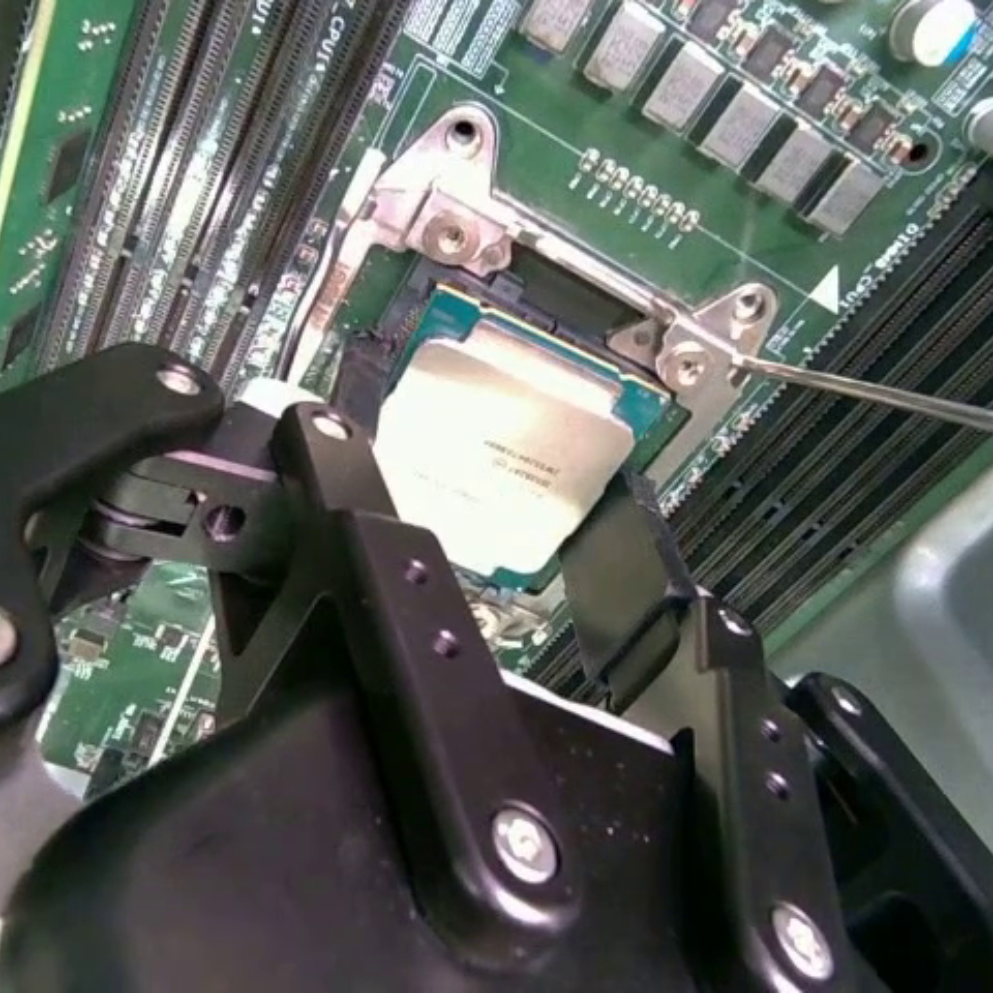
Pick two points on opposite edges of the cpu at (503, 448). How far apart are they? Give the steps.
Actual span ≈ 4.3 cm
Edge pixels: (389, 391), (598, 495)
Apparent span = √((598 - 389)² + (495 - 391)²) = 233 px
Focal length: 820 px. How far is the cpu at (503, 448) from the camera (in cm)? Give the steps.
Depth = focal length · actual span / apparent span = 820 · 4.3 / 233 = 15.1 cm
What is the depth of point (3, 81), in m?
0.118
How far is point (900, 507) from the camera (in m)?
0.162
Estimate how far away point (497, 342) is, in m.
0.135
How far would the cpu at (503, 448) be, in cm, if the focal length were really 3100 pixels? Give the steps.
Depth = focal length · actual span / apparent span = 3100 · 4.3 / 233 = 57.2 cm
